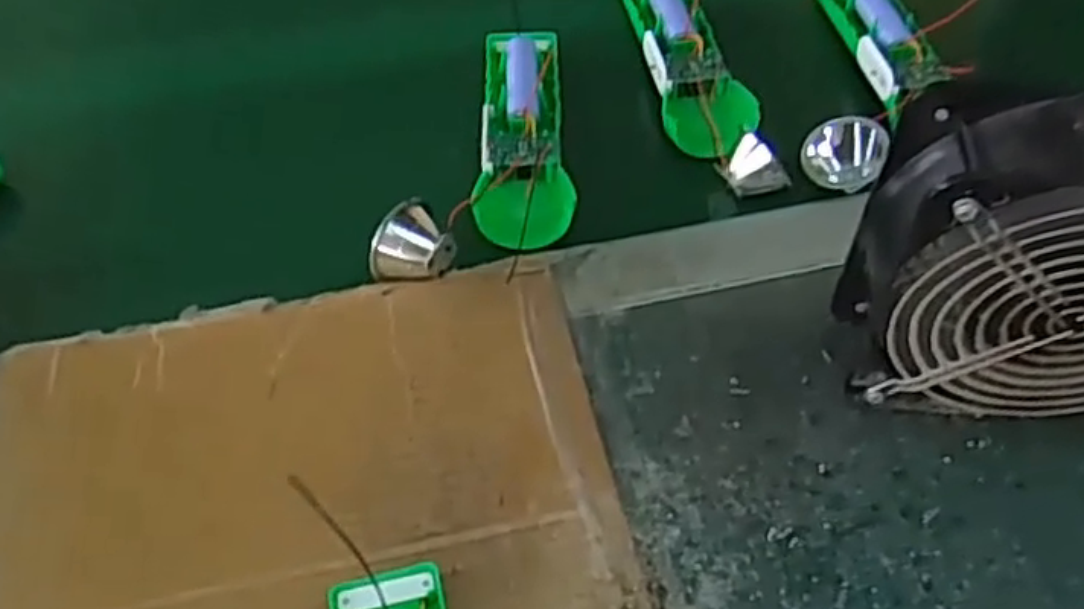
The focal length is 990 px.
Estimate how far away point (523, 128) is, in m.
0.51
